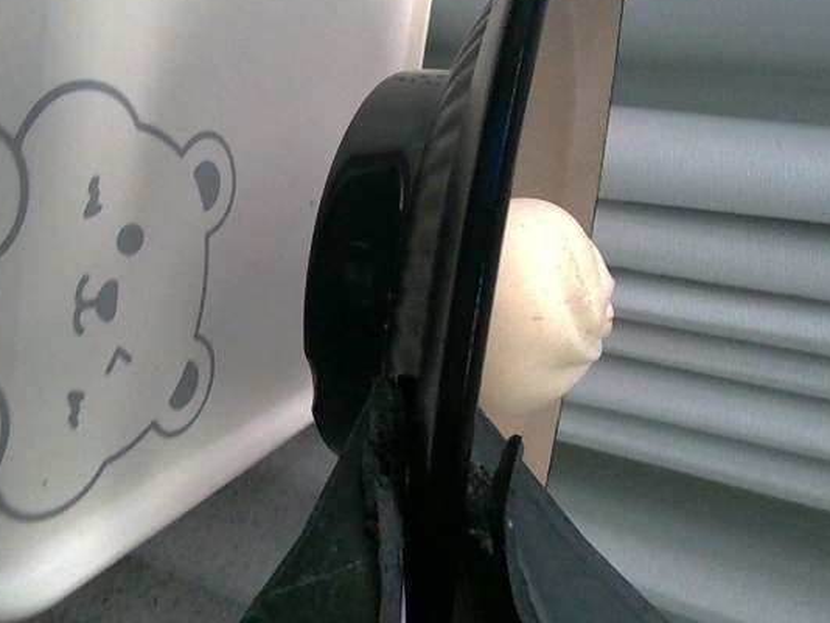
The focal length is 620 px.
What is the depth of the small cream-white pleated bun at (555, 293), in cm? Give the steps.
Physical size ~ 4.8 cm
Opposite edges: (538, 407), (567, 214)
Size in the image = sqrt((567 - 538)**2 + (407 - 214)**2) = 195 px
Depth = focal length * physical size / size in the image = 620 * 4.8 / 195 = 15.3 cm
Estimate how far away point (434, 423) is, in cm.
7.3
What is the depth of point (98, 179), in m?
0.155
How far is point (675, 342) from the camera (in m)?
0.346
